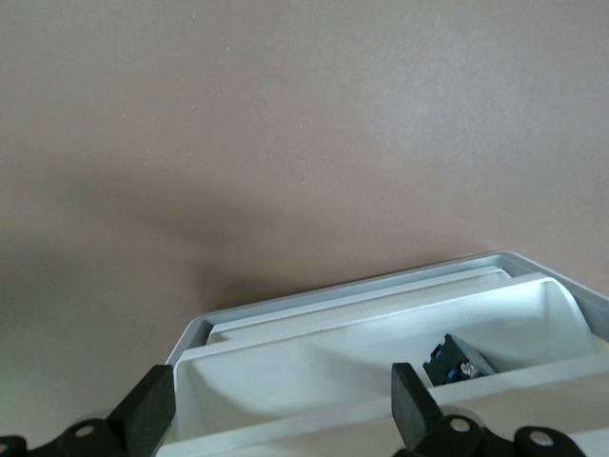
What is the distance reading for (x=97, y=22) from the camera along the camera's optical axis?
276 mm

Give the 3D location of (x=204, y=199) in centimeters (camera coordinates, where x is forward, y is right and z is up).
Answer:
(31.0, -8.7, 2.8)

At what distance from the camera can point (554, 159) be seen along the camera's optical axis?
30.5cm

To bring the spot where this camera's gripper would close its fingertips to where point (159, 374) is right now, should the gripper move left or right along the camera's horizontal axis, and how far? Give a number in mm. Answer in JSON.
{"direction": "left", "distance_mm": 46}

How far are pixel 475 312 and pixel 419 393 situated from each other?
0.456 ft

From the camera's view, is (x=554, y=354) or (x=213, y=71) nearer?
(x=554, y=354)

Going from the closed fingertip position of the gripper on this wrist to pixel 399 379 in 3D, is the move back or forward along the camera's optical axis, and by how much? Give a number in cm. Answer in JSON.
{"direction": "back", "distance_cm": 3.0}

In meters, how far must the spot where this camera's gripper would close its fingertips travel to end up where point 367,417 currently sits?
0.049

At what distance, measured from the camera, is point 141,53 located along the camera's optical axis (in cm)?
28.2

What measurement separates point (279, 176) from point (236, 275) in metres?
0.096

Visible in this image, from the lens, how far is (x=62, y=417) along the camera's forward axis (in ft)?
1.187

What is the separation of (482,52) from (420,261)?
174mm

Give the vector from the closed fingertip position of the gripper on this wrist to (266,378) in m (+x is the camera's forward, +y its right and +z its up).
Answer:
(0.086, -0.017, -0.037)

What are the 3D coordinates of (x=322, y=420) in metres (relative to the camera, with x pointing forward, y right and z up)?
(0.179, 0.007, -0.092)

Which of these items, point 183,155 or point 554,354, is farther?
point 183,155

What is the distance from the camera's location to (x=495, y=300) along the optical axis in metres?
0.238

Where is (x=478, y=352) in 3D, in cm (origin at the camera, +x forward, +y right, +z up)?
(24.2, 11.3, -7.9)

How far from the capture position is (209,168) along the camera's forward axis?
0.998 ft

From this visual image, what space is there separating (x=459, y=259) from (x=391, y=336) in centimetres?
11.7

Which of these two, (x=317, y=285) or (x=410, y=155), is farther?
(x=317, y=285)

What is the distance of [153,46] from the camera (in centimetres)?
28.1

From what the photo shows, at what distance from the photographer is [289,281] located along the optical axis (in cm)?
32.9

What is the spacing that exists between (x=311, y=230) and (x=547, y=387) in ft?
0.647

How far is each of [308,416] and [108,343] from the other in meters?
0.247

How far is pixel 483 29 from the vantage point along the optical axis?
280 millimetres
